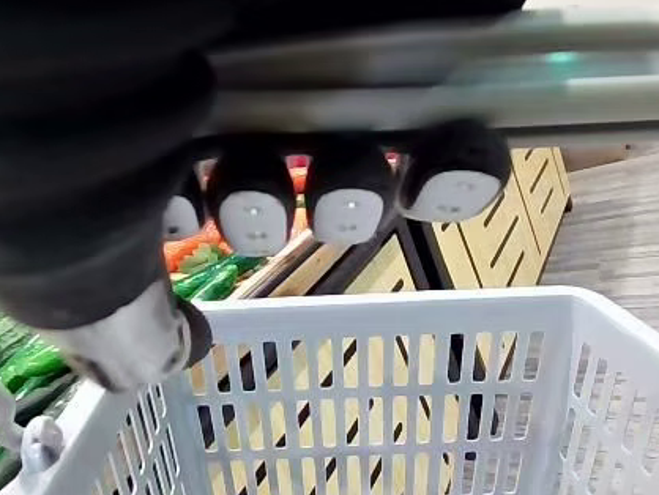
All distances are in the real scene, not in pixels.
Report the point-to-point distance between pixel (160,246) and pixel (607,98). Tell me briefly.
Straight-line distance, pixel (160,246) to pixel (607,98): 76 mm.
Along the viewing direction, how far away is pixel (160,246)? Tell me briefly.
The camera is separated from pixel (160,246) by 73 mm.
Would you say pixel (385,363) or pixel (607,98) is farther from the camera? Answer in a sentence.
In this photo, of pixel (385,363) and pixel (607,98), the more distant one is pixel (385,363).
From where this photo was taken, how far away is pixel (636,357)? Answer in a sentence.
From where the picture was taken, pixel (636,357) is about 243 mm away.
